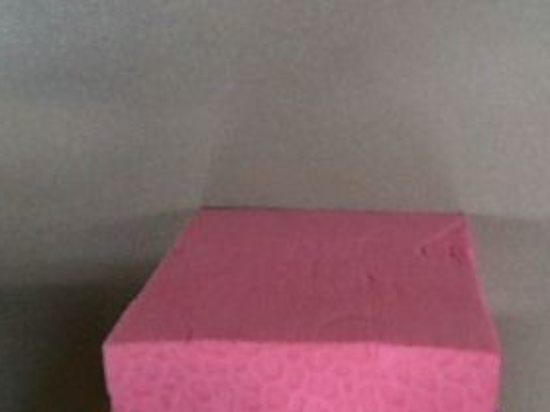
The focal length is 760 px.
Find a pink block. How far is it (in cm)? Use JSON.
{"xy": [301, 365], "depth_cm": 10.8}
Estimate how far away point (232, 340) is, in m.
0.109
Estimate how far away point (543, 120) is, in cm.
15.8
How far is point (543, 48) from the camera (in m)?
0.154
